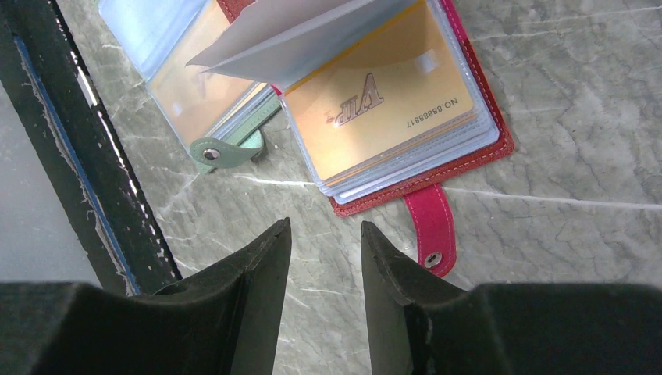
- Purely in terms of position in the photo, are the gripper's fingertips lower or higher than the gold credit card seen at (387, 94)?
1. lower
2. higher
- 1
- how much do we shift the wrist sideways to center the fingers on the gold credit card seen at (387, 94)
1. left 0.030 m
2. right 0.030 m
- 2
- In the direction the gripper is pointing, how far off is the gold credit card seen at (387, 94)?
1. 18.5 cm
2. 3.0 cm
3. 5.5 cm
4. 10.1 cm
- 3
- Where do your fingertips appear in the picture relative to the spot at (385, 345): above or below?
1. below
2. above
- 2
